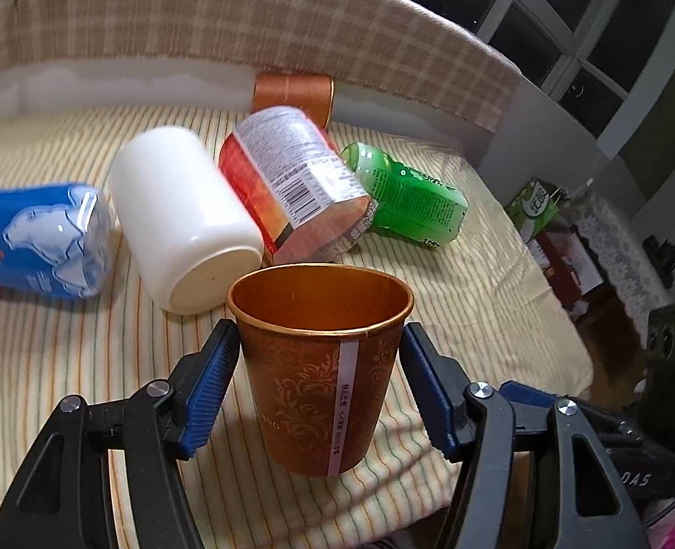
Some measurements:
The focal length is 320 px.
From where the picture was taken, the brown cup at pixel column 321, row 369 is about 95 millimeters away.
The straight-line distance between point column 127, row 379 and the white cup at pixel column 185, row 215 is 98 millimeters.
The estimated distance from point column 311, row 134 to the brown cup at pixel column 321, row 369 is 154 millimeters.
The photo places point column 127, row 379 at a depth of 140 millimeters.
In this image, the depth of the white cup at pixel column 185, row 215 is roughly 136 millimeters.
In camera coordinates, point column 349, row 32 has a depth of 280 millimeters.
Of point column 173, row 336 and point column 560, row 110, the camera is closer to point column 173, row 336.
